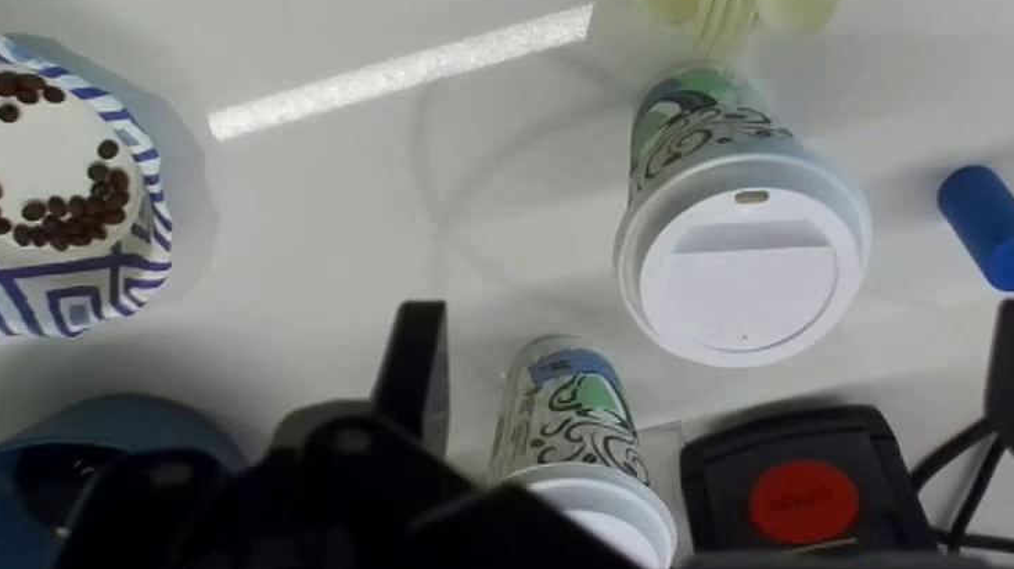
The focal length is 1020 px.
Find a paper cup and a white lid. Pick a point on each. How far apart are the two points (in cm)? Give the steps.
Paper cup: pixel (744, 230), depth ≈ 33.7 cm
White lid: pixel (590, 493), depth ≈ 41.2 cm
Difference across the image ≈ 11.8 cm
Depth difference = 41.2 - 33.7 = 7.5 cm
Distance = √(difference across the image² + depth difference²) = √(11.8² + 7.5²) = 14.0 cm
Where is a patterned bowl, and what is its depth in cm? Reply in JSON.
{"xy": [11, 288], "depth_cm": 47.8}
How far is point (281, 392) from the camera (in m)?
0.540
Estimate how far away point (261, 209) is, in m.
0.481
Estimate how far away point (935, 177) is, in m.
0.472
